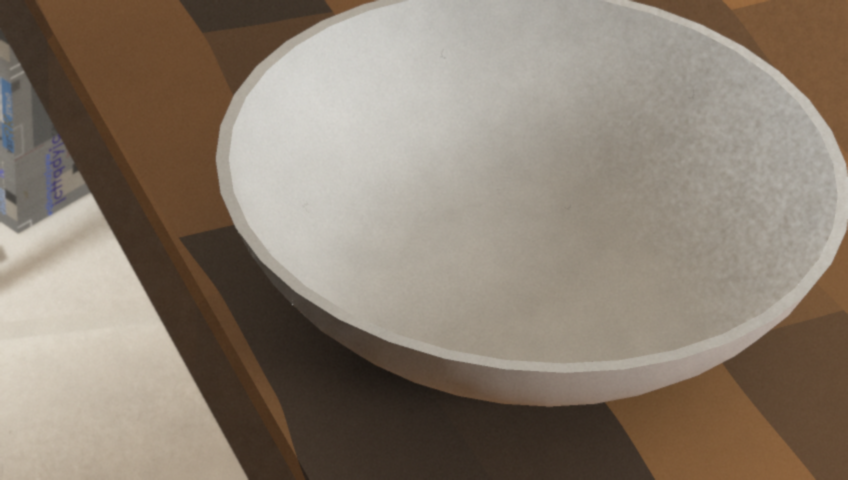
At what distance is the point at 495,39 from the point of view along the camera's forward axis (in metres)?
0.709

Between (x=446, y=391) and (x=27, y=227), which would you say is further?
(x=27, y=227)

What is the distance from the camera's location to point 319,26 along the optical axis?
68.9cm

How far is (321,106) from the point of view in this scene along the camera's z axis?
689mm

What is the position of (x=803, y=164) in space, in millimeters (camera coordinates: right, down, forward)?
(91, -18, 669)

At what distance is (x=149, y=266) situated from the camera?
0.701 m

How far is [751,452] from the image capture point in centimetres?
63.5

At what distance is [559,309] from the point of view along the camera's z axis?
2.180 ft

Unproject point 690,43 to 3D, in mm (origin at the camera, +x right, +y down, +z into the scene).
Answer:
(67, -49, 698)

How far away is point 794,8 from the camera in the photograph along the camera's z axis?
77.8 centimetres

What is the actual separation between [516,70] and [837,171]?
9.6cm

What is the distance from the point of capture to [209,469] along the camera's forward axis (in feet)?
5.964

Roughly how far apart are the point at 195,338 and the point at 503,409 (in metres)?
0.082

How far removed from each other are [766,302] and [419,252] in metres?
0.088

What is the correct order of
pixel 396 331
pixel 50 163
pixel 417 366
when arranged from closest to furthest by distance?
pixel 417 366
pixel 396 331
pixel 50 163

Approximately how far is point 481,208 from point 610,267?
38 mm

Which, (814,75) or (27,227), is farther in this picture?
(27,227)
